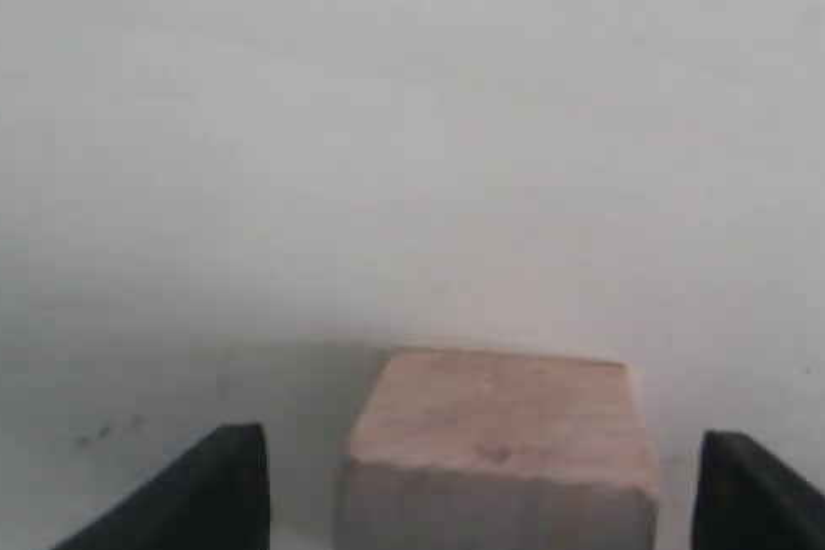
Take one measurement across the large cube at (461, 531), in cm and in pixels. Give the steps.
Actual size ≈ 3.8 cm
Endpoints: (338, 528), (653, 538)
Size in the image = √((653 - 338)² + (538 - 528)²) = 315 px
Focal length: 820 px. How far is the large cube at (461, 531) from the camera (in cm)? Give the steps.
Depth = focal length × actual size / size in the image = 820 × 3.8 / 315 = 9.9 cm
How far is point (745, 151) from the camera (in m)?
0.125
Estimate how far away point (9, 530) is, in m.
0.153
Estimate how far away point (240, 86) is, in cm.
12.9
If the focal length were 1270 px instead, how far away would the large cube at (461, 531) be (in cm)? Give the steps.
Depth = focal length × actual size / size in the image = 1270 × 3.8 / 315 = 15.3 cm
